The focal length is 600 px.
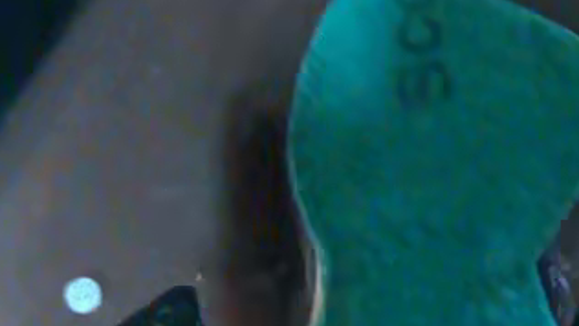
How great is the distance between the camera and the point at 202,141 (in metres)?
0.142

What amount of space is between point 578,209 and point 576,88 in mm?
41

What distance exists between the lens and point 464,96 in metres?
0.109

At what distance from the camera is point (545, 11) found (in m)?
0.136

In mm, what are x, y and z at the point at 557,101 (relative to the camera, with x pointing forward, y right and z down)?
(107, 51, -12)

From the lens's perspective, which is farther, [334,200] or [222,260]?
[222,260]

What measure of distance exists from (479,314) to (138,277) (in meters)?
0.076

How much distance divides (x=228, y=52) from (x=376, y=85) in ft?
0.148

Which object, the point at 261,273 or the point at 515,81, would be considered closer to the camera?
the point at 515,81

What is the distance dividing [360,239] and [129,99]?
65 mm

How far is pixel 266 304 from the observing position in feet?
0.462

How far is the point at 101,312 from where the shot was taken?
0.143 meters

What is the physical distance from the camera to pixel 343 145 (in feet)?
0.367

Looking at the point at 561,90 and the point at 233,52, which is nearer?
the point at 561,90

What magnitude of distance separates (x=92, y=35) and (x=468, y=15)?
0.282 feet

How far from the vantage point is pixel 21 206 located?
0.473ft

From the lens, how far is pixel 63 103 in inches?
5.66

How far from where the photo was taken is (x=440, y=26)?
0.109m

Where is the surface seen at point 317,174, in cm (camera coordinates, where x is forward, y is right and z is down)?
(11.3, 0.6, 0.2)

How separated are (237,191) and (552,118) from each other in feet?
0.235

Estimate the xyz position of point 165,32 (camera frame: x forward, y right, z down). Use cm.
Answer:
(14.2, -2.8, -3.1)
